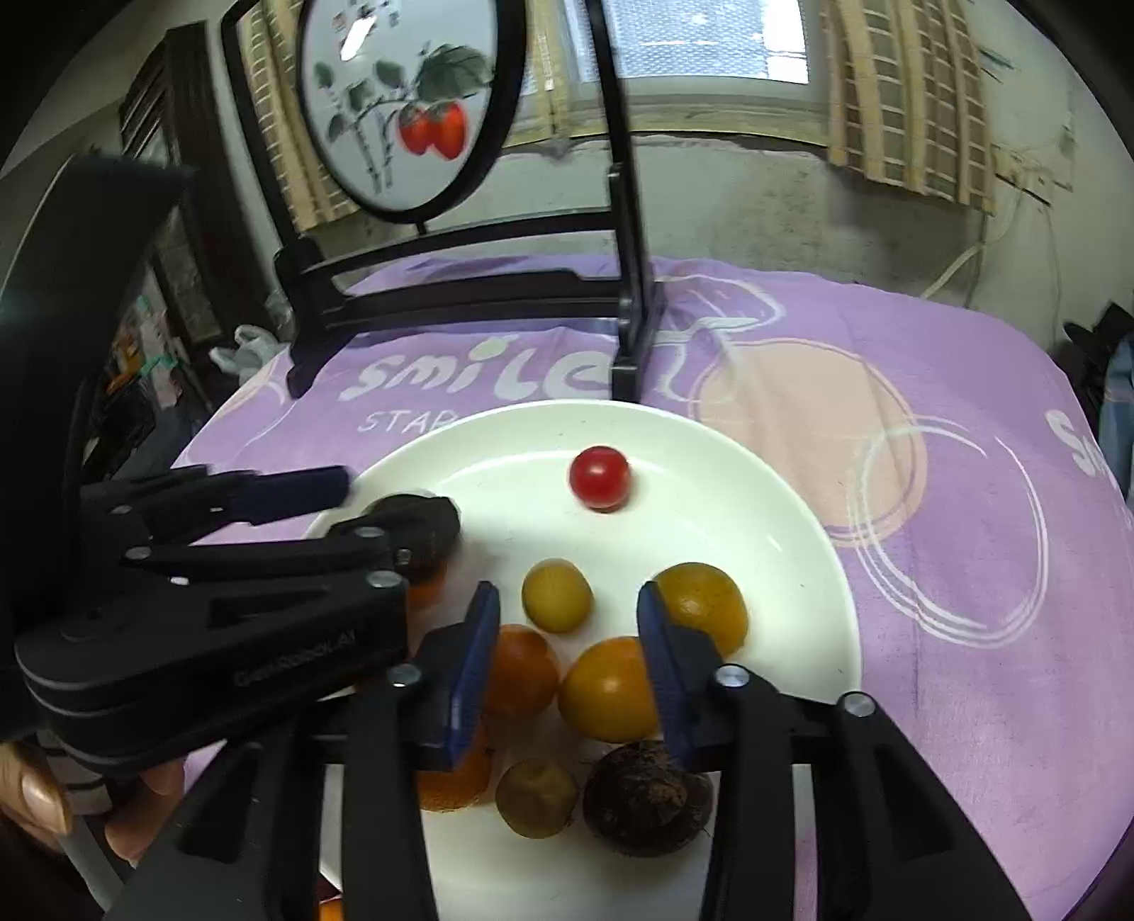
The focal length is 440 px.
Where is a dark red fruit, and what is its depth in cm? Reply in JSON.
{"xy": [415, 129], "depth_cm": 22.0}
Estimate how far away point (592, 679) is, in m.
0.129
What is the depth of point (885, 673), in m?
0.135
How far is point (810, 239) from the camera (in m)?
0.695
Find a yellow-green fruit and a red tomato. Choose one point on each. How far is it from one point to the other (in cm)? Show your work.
Yellow-green fruit: at (557, 596), depth ≈ 16.4 cm
Red tomato: at (600, 471), depth ≈ 20.3 cm
Offset in the image plane ≈ 5.2 cm
Depth offset = 20.3 - 16.4 = 3.9 cm
Straight-line distance = √(offset in the image plane² + depth offset²) = √(5.2² + 3.9²) = 6.5 cm
